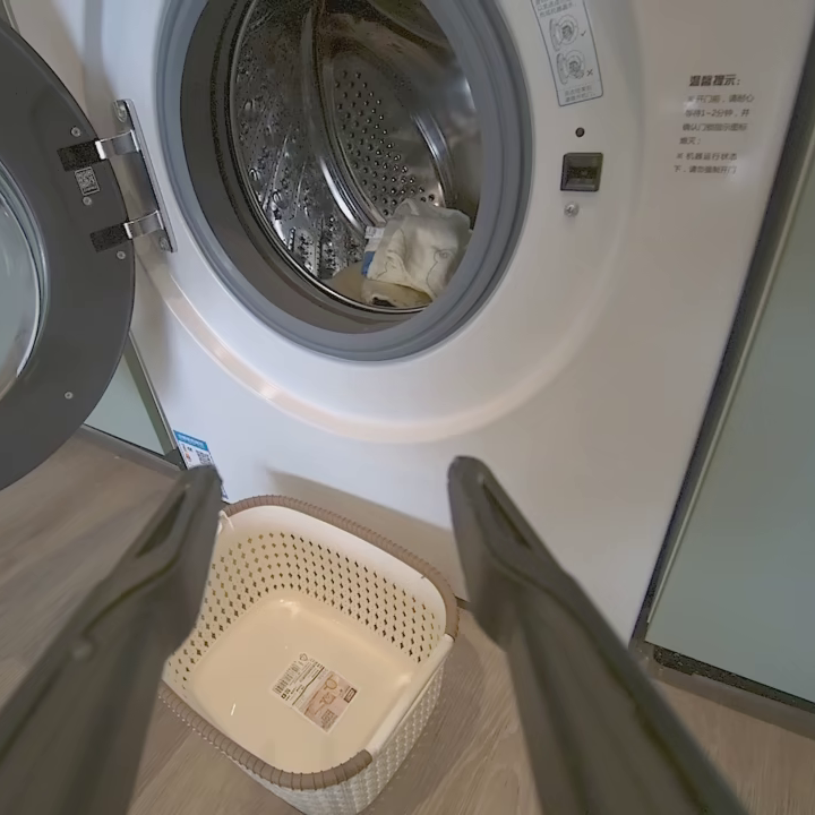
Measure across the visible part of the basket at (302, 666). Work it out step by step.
Real span: about 23.9 cm
Edges: (252, 776), (366, 530)
Span in the image = sqrt((366 - 252)^2 + (776 - 530)^2) = 271 px
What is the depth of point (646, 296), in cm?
33.0
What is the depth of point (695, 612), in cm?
45.2
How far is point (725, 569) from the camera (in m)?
0.41
